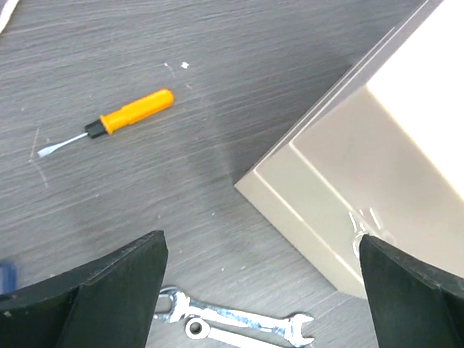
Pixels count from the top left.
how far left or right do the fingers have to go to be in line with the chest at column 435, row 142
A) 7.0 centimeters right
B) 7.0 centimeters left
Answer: A
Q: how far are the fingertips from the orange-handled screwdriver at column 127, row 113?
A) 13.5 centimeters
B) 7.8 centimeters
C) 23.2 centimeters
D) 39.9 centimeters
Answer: C
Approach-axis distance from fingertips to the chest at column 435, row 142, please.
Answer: 2.1 centimeters
